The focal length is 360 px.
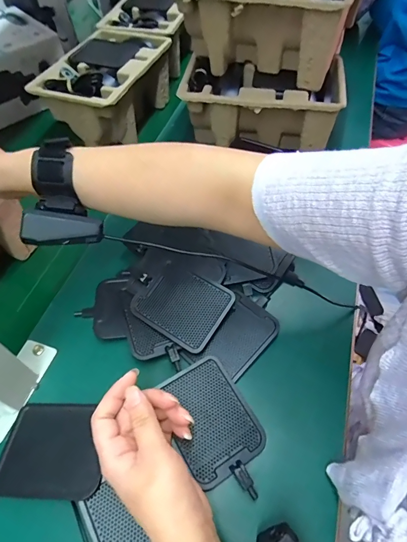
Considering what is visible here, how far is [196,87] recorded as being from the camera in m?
0.495

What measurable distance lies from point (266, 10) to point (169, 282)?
343 millimetres

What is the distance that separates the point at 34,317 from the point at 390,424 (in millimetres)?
463

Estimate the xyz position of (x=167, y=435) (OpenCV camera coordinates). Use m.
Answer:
(-0.031, 0.142, 0.308)

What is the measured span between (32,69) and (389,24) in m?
0.736

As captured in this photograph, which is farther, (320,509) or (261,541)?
(320,509)

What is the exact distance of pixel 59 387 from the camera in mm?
419

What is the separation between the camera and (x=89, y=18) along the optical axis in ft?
3.734

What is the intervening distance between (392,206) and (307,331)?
0.242 meters

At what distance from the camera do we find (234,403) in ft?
1.129

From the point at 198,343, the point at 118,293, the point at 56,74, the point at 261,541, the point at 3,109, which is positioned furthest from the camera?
the point at 3,109

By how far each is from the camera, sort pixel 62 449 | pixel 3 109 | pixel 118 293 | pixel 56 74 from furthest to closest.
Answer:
pixel 3 109 → pixel 56 74 → pixel 118 293 → pixel 62 449

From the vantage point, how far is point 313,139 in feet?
1.680

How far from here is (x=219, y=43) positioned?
47.4 cm

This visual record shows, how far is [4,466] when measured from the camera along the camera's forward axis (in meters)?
0.306

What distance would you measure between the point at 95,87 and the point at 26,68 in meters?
0.207

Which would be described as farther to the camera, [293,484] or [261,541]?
[293,484]

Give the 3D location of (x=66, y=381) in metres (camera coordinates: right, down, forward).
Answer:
(-0.165, 0.133, 0.426)

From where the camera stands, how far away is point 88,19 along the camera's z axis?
3.756ft

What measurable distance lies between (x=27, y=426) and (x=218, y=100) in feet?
1.461

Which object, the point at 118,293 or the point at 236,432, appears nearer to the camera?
the point at 236,432

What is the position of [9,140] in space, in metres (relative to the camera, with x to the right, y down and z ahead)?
(-0.387, -0.261, 0.710)

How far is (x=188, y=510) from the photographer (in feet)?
0.791
